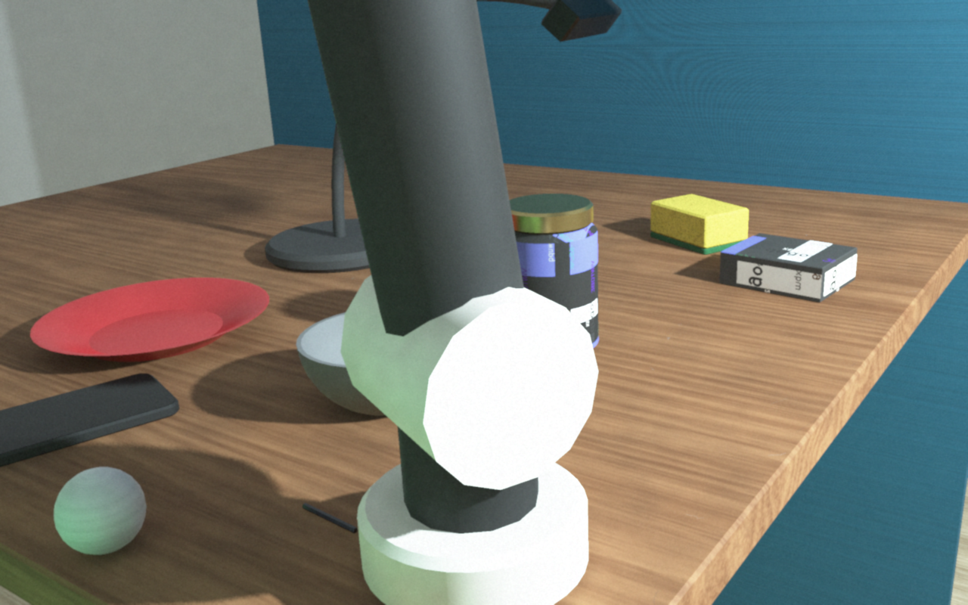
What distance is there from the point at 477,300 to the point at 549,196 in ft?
1.07

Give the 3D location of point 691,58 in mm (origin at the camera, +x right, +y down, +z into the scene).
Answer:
(260, -306, 1180)

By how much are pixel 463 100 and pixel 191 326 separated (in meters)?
0.49

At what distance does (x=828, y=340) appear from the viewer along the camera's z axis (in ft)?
2.26

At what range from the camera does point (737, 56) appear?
1.15 meters

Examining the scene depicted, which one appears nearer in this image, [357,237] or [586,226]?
[586,226]

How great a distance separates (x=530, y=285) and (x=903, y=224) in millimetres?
517

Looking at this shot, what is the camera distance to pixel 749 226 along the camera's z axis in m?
1.00

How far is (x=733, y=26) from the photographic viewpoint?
44.80 inches

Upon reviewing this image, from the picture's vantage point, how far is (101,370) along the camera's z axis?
0.70 metres

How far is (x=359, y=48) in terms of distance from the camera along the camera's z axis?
1.106 feet

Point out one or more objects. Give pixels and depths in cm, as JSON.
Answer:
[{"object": "sponge", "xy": [698, 223], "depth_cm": 90.4}, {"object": "ball", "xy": [100, 510], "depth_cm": 45.2}]

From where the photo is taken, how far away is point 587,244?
2.141 feet

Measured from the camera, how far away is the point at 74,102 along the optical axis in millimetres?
3118

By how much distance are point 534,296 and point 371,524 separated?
0.426 ft

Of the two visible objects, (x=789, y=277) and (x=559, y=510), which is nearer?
(x=559, y=510)

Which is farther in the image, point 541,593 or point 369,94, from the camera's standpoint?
point 541,593

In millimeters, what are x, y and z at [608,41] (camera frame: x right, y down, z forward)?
(164, -343, 1240)
